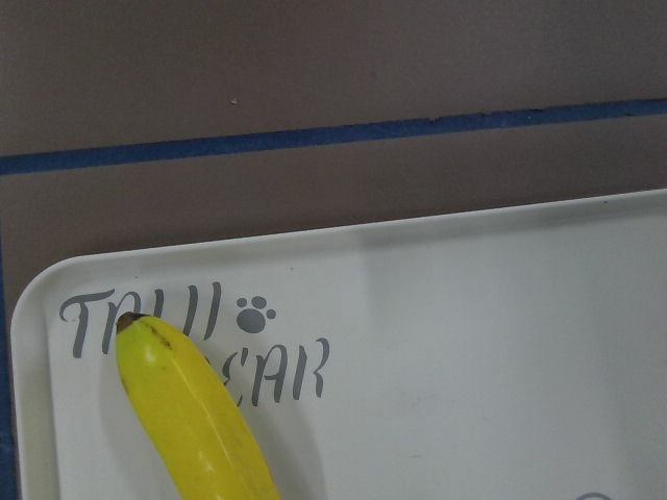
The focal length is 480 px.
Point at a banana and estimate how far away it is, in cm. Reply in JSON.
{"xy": [195, 426], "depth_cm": 20.5}
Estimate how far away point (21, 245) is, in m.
0.243
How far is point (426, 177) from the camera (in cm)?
26.8
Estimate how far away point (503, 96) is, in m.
0.278
